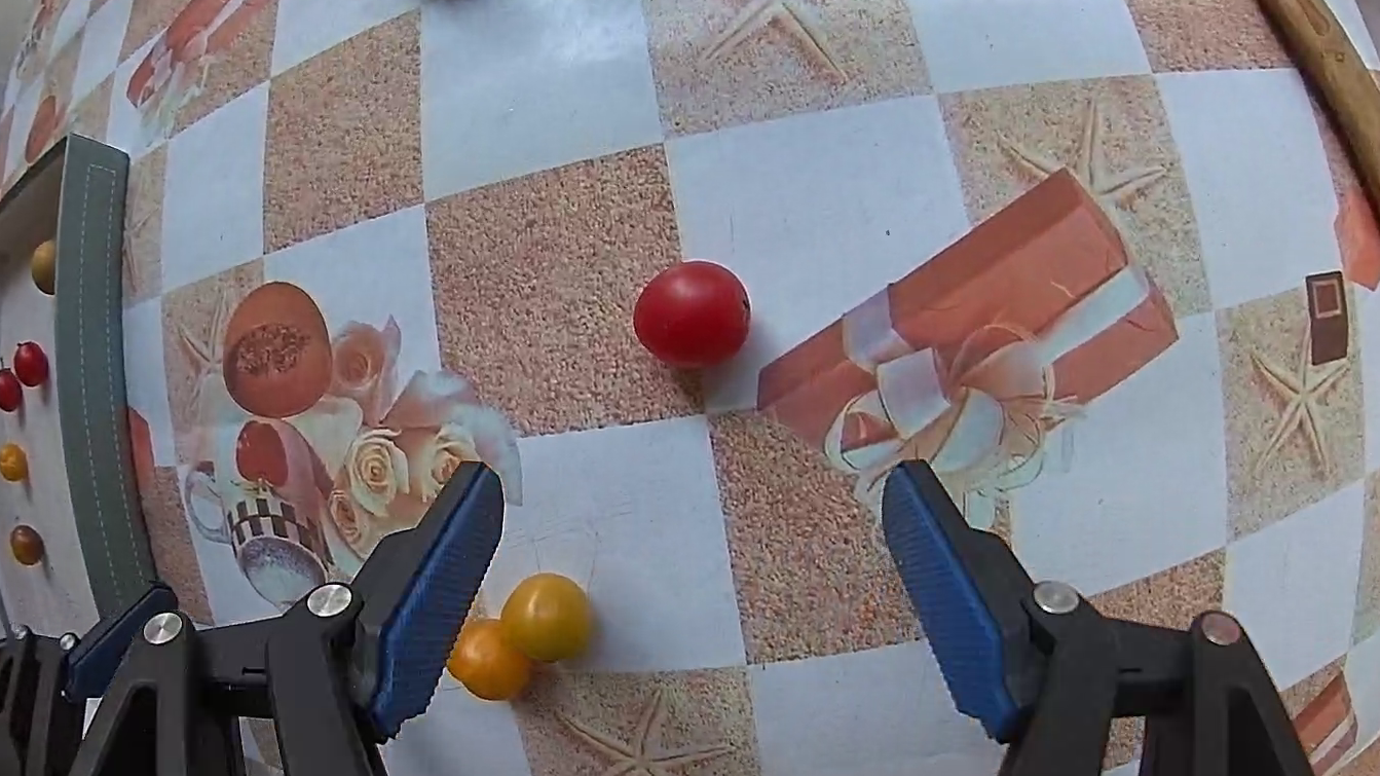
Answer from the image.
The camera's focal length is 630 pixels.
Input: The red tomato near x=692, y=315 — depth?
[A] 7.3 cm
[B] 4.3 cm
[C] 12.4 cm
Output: C
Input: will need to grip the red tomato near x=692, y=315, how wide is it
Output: 2.4 cm
